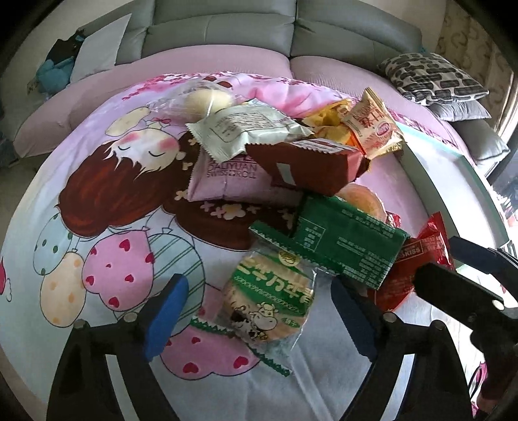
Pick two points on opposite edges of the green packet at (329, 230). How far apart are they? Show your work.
True span ≈ 4.2 cm
Opposite edges: (313, 263), (344, 201)
Apparent span = √((344 - 313)² + (263 - 201)²) = 69 px
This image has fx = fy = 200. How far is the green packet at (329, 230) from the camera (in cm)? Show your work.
Distance = focal length · true span / apparent span = 200 · 4.2 / 69 = 12.2 cm
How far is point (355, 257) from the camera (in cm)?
11.1
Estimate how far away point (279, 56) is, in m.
0.60
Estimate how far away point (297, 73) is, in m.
0.48
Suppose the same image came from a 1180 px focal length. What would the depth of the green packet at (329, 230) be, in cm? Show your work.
Distance = focal length · true span / apparent span = 1180 · 4.2 / 69 = 71.8 cm
